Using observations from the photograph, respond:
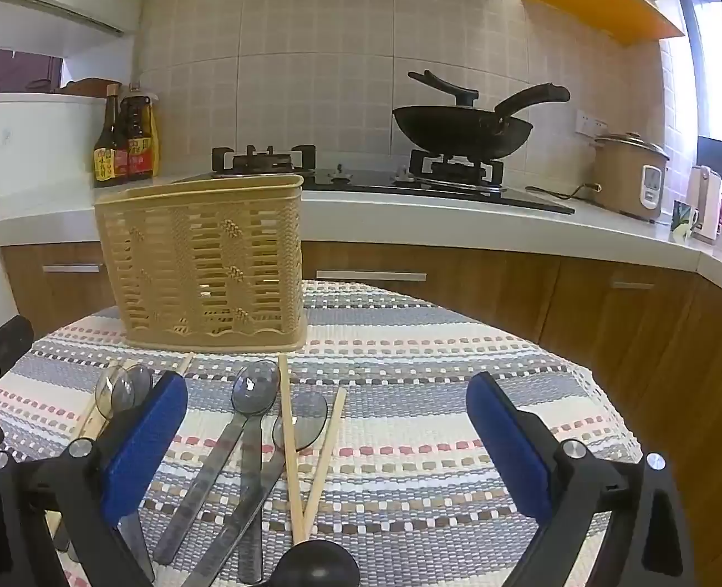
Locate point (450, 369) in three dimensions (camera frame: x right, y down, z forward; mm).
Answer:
(78, 66, 284)

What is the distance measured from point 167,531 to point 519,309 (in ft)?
1.703

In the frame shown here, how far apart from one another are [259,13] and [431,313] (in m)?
0.976

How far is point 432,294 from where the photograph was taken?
1.529 feet

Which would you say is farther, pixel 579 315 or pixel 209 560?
pixel 579 315

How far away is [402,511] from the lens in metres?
0.164

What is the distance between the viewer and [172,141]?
2.789 ft

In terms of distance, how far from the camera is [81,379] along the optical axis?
0.224 metres

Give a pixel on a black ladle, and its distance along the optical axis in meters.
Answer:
(316, 571), 0.107 meters

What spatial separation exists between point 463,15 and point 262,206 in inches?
40.24

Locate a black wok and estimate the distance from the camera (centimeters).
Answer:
[463, 131], 56.9 centimeters

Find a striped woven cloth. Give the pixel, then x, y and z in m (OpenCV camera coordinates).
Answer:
[441, 423], at (0.059, 0.093, 0.229)

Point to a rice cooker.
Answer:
(629, 176)

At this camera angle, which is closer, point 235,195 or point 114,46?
point 235,195

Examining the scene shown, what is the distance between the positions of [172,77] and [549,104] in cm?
121.0

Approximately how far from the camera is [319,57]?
0.797 m

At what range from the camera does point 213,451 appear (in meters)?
0.190

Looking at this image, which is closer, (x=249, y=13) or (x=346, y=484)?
(x=346, y=484)

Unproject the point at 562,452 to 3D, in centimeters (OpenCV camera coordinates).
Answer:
(5.1, 4.0, 6.8)

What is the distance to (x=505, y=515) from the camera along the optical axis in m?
0.157

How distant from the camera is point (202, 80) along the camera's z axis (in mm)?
785
